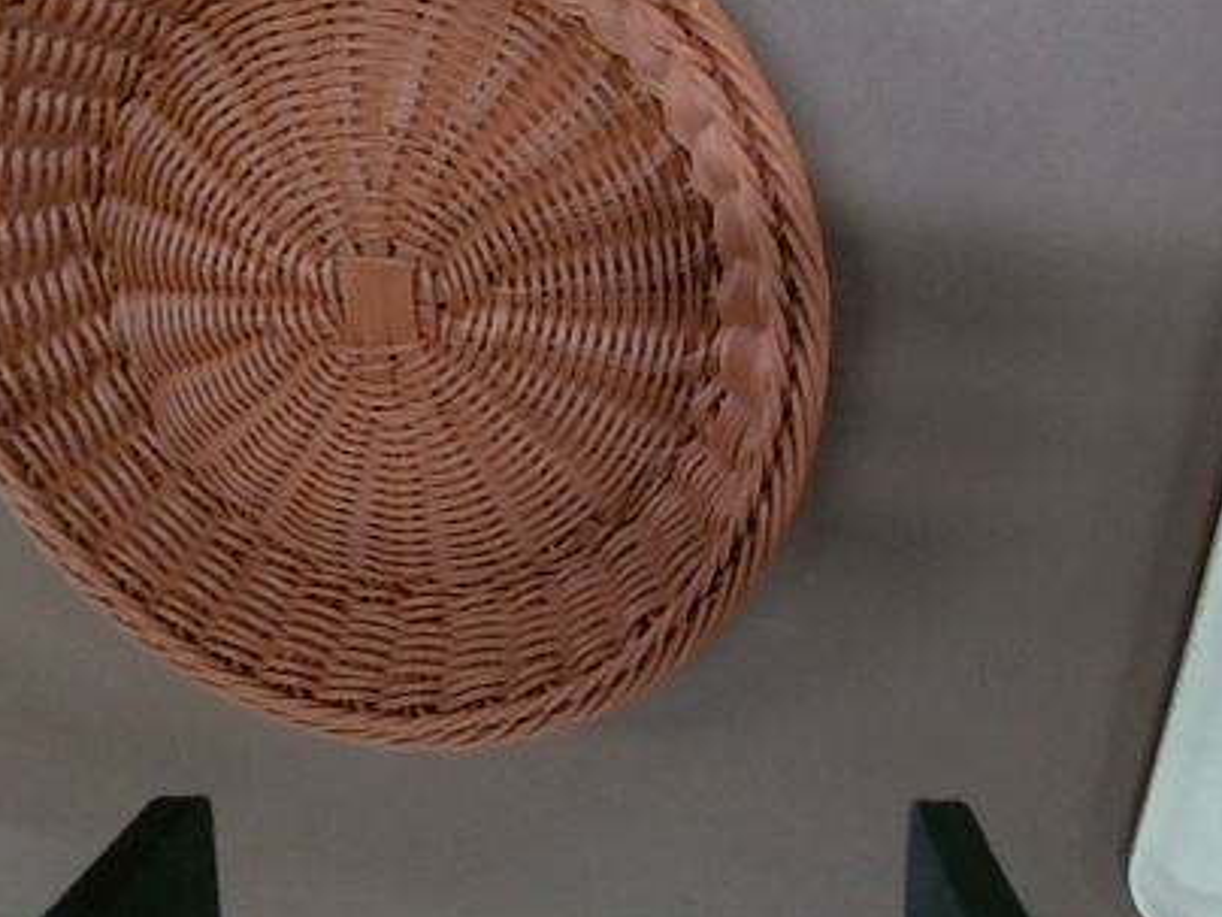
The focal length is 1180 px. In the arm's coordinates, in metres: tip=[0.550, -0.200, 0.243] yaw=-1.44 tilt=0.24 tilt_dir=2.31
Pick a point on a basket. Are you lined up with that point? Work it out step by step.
Basket: pixel (364, 270)
Where the gripper would land: (744, 416)
Gap right in the picture ~ -0.131 m
Gap up in the picture ~ 0.035 m
Picture right, in the arm's axes = (cos(yaw), sin(yaw)) = (cos(-1.44), sin(-1.44)) = (0.130, -0.991)
Picture up, in the arm's axes = (-sin(yaw), cos(yaw)) = (0.991, 0.130)
Move = gap right * picture right + gap up * picture up = -0.131 * (0.130, -0.991) + 0.035 * (0.991, 0.130) = (0.018, 0.134) m
New position = tip + move = (0.550, -0.200) + (0.018, 0.134) = (0.568, -0.066) m
Length of the move = sqrt(0.018**2 + 0.134**2) = 0.135 m
Lined up (within 0.02 m)? 0.135 >= 0.02, so no
